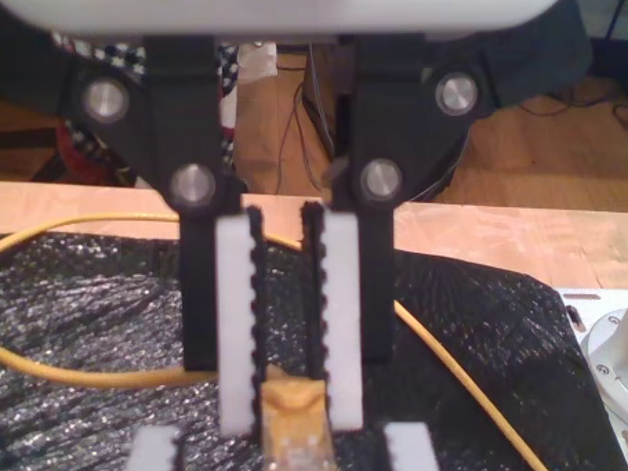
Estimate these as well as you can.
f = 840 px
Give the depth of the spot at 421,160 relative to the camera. roughly 14 cm
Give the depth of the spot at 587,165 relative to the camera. roughly 233 cm
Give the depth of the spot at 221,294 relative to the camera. roughly 14 cm
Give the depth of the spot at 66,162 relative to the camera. roughly 133 cm
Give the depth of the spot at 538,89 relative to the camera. roughly 14 cm
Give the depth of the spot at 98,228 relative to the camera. roughly 67 cm
